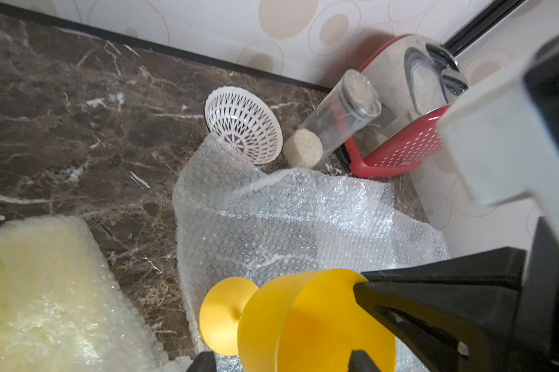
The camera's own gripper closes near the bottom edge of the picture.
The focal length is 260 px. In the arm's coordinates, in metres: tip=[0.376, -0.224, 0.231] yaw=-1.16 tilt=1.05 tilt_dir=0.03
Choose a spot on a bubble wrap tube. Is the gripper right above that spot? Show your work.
Bubble wrap tube: at (38, 340)
Going straight down, the gripper lands at: (165, 360)
Offset right in the image ≈ -0.091 m
Offset up in the image ≈ 0.011 m
Image right, in the arm's axes = (cos(yaw), sin(yaw)) = (cos(-1.16), sin(-1.16)) = (0.399, -0.917)
Image up, in the arm's axes = (-sin(yaw), cos(yaw)) = (0.917, 0.399)
Move = offset right × image right + offset up × image up = -0.091 × (0.399, -0.917) + 0.011 × (0.917, 0.399) = (-0.026, 0.088) m
New position = tip + move = (0.376, -0.224) + (-0.026, 0.088) = (0.350, -0.136) m
Distance to move = √((-0.026)² + 0.088²) = 0.092 m
Lined up (within 0.02 m)? 0.092 ≥ 0.02, so no
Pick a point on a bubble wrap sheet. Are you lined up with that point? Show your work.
Bubble wrap sheet: at (262, 226)
Going straight down, the gripper lands at: (165, 360)
Offset right in the image ≈ 0.101 m
Offset up in the image ≈ 0.160 m
Image right, in the arm's axes = (cos(yaw), sin(yaw)) = (cos(-1.16), sin(-1.16)) = (0.399, -0.917)
Image up, in the arm's axes = (-sin(yaw), cos(yaw)) = (0.917, 0.399)
Move = offset right × image right + offset up × image up = 0.101 × (0.399, -0.917) + 0.160 × (0.917, 0.399) = (0.187, -0.029) m
New position = tip + move = (0.376, -0.224) + (0.187, -0.029) = (0.563, -0.253) m
Distance to move = √(0.187² + (-0.029)²) = 0.189 m
Lined up (within 0.02 m)? 0.189 ≥ 0.02, so no
